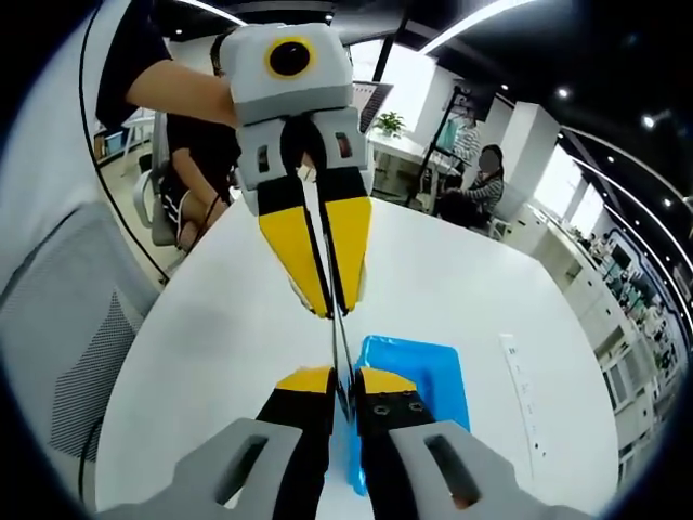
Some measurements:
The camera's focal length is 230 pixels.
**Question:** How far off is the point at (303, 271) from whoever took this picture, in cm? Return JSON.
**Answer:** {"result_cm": 8.9}

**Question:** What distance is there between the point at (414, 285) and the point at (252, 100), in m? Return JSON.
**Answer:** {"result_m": 0.375}

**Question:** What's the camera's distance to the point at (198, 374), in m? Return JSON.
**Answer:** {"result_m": 0.187}

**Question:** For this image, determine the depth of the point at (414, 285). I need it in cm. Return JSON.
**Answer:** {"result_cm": 40.3}

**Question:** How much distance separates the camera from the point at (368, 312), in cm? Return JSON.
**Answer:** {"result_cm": 32.7}

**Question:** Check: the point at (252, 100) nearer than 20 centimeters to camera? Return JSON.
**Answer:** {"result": true}

